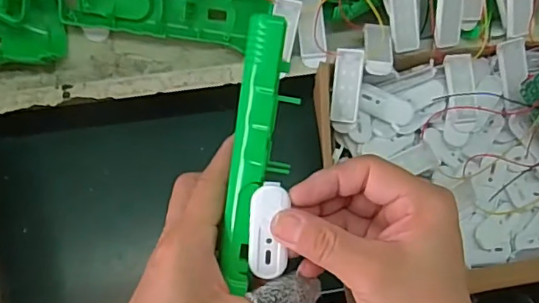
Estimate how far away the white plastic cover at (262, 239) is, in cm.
26.4
